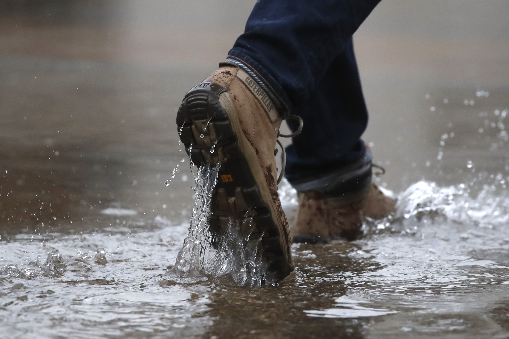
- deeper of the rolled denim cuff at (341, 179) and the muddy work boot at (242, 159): The rolled denim cuff
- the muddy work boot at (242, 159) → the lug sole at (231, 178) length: 0.03 m
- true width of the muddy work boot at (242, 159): 0.11 m
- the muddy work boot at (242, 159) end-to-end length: 0.29 m
